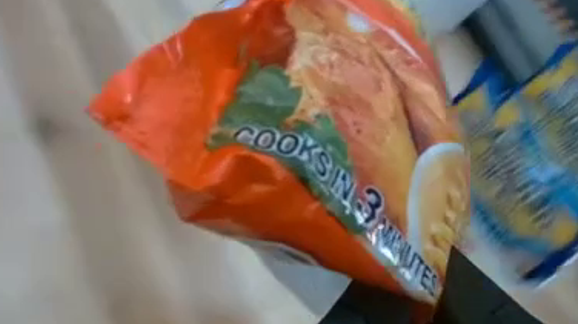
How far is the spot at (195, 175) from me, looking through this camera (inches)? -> I'd say 3.1 in.
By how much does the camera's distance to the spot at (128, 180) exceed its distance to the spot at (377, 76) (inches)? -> Estimated 9.9 in.
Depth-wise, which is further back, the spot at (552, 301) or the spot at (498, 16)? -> the spot at (498, 16)
